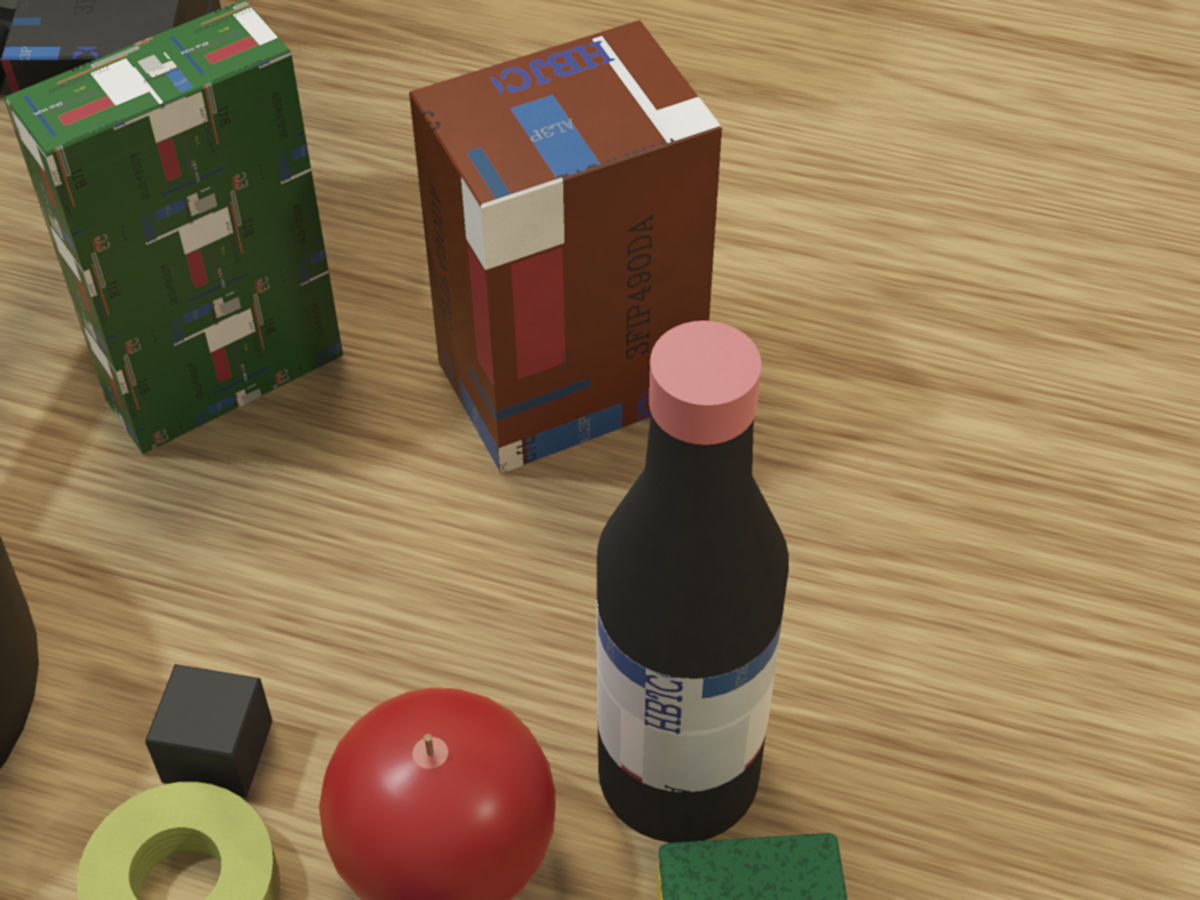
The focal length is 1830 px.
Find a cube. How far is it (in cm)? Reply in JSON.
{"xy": [210, 729], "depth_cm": 65.3}
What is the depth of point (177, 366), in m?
0.746
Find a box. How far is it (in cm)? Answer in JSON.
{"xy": [564, 234], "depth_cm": 67.1}
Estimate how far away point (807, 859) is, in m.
0.615
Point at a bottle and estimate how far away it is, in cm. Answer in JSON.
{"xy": [690, 600], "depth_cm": 54.4}
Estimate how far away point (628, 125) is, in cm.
66.6
